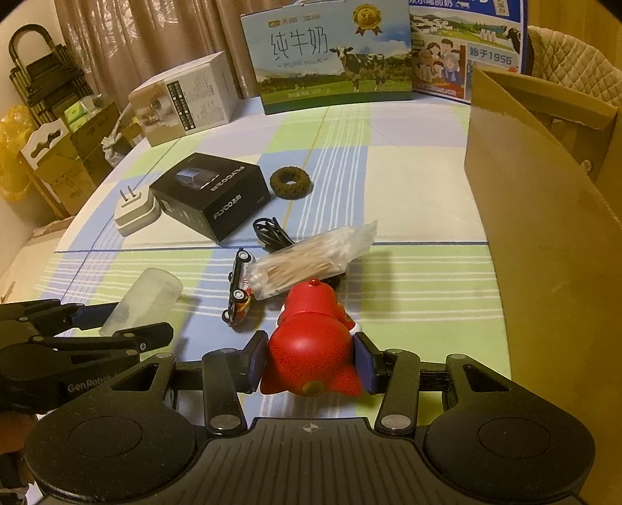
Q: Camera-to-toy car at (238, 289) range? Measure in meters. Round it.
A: 0.20
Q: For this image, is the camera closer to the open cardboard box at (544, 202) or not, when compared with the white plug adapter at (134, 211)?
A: Yep.
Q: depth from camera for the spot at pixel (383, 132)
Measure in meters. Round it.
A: 0.37
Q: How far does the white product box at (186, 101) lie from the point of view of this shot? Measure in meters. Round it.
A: 0.44
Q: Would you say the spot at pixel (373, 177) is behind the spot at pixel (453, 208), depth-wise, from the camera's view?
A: Yep.
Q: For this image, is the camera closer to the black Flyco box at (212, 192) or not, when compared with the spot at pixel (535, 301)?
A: Nope.
